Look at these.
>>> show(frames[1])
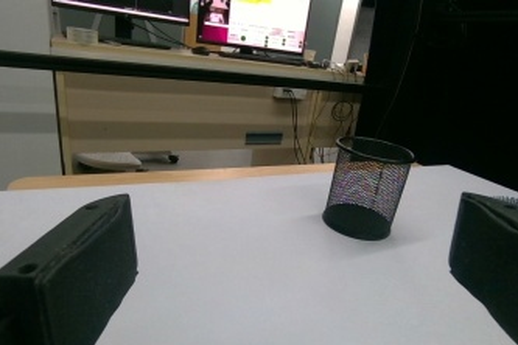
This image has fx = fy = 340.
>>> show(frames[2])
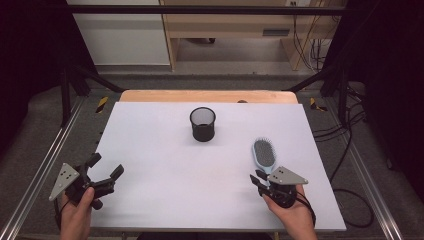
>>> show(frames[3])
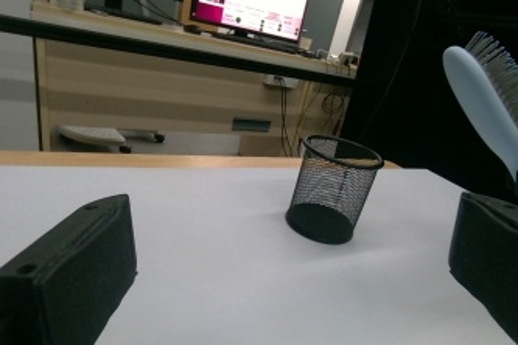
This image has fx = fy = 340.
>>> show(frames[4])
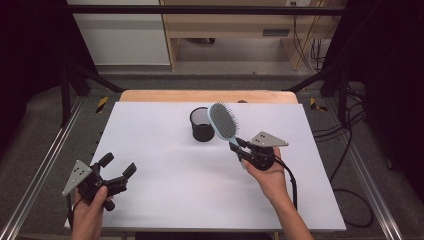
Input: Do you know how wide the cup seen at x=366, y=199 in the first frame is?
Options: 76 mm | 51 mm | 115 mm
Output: 76 mm
